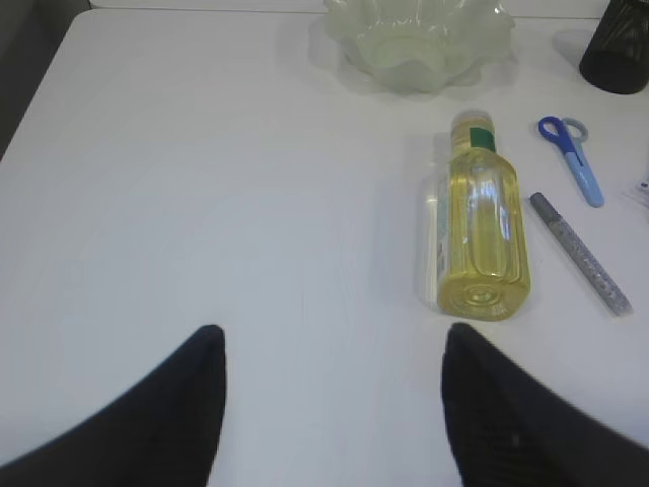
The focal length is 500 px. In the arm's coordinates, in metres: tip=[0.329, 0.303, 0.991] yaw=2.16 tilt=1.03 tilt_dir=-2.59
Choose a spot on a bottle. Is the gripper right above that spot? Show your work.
Bottle: at (477, 228)
Going straight down, the gripper lands: below the image
Gap right in the image ≈ 0.122 m
Gap up in the image ≈ 0.183 m
Image right, in the arm's axes = (cos(yaw), sin(yaw)) = (cos(2.16), sin(2.16)) = (-0.556, 0.831)
Image up, in the arm's axes = (-sin(yaw), cos(yaw)) = (-0.831, -0.556)
Move = gap right × image right + gap up × image up = 0.122 × (-0.556, 0.831) + 0.183 × (-0.831, -0.556) = (-0.220, 0.000) m
Goal = tip + move = (0.329, 0.303) + (-0.220, 0.000) = (0.109, 0.303) m
Length of the move = √((-0.220)² + 0.000²) = 0.220 m
Lined up (within 0.02 m)? 0.220 ≥ 0.02, so no
